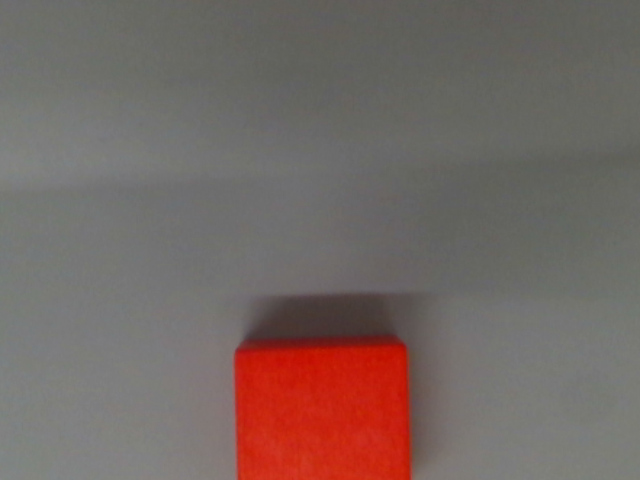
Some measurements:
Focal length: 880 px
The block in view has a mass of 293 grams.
Point (x=222, y=316): more than 43 centimetres from the lens or not? -> no
what is distance between the red block at (x=322, y=429) and point (x=382, y=443) -> ~1.6 centimetres
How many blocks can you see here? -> Just one.
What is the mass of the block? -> The block has a mass of 293 grams.
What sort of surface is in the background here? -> It is a plain, smooth grey surface with soft shadows across it.
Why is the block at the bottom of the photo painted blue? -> The block at the bottom of the photo is actually red, not blue.
How far into the scene is the red block at (x=322, y=429), counting from the camera? -> Depth: 22.4 centimetres.
